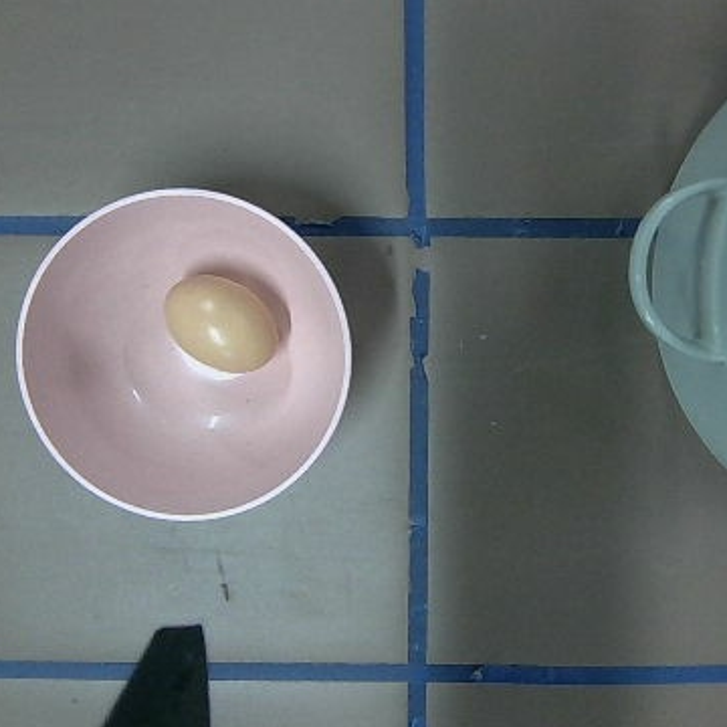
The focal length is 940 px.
The egg at (x=217, y=318) would fall on which page of a book spread, right or left, if the image is printed mirrored? Return JSON.
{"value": "right"}
Would a sideways shift to the camera's right take the gripper away from or toward the egg at (x=217, y=318)? Return JSON.
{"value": "away from"}
